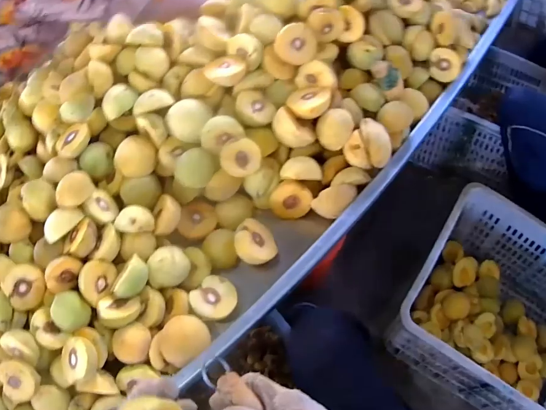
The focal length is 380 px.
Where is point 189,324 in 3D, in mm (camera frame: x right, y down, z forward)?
(-112, 167, 502)

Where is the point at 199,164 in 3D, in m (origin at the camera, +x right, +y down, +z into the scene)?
(-0.113, -0.062, 0.573)

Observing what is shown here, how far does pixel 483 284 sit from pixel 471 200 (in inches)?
8.80

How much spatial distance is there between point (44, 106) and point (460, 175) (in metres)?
1.10

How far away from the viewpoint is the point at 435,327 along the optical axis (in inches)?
30.28

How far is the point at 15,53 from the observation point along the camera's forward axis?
0.73 metres

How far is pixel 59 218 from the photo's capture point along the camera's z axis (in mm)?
511

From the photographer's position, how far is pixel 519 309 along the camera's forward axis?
840 mm

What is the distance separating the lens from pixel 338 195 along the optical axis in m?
0.56

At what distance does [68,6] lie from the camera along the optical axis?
0.60 metres

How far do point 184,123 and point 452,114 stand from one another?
0.70 meters

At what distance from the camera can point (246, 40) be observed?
1.898 feet

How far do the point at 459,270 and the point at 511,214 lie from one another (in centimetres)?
19.3

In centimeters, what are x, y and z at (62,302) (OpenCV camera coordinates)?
(-29.6, 14.2, 46.8)

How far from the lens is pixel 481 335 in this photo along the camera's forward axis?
0.75 m

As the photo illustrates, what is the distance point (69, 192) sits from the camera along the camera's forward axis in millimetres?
512
